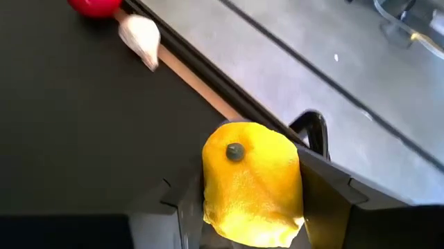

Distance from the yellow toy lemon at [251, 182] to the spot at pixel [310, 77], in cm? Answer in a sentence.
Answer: It's about 167.5 cm.
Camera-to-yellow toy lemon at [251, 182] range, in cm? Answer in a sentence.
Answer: Its depth is about 8.3 cm.
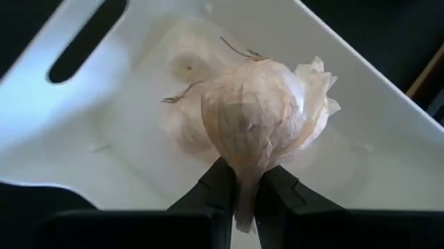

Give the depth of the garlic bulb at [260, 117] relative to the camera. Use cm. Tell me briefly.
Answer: Roughly 7.8 cm.
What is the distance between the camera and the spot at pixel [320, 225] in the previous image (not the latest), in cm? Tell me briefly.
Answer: 7.6 cm or so.
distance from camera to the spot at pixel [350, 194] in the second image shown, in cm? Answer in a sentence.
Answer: Its depth is about 16.8 cm.
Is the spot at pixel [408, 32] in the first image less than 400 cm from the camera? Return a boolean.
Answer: true
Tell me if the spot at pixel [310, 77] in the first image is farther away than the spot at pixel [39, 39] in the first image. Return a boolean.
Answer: true
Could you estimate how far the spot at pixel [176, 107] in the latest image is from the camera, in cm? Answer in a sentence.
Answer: I'd say 16.6 cm.
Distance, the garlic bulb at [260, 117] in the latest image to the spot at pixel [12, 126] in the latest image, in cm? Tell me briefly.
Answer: About 21.0 cm, straight-line.
